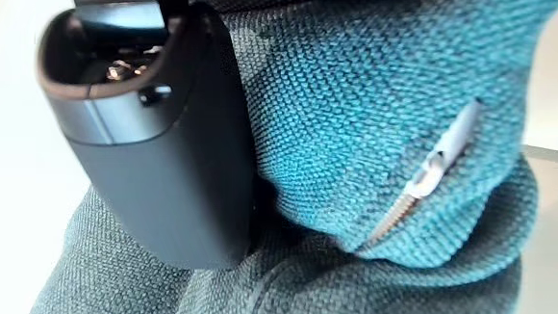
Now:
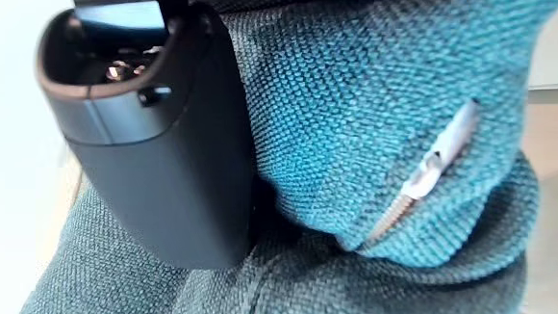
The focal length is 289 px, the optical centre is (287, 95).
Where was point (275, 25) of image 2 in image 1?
moved
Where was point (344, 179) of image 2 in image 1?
moved
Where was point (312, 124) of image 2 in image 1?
moved
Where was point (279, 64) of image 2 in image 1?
moved
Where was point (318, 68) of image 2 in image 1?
moved
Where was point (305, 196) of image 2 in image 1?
moved
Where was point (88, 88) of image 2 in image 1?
on the gripper
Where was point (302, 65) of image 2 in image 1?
moved
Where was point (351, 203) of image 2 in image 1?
moved
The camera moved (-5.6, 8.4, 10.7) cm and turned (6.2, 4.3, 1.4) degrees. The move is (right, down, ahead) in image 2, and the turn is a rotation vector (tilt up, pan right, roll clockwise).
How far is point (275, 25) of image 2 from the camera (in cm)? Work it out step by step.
Match in image 1: it moved, so can't triangulate
Estimated depth: about 6.8 cm
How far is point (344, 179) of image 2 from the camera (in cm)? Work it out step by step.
Match in image 1: it moved, so can't triangulate
Estimated depth: about 6.5 cm
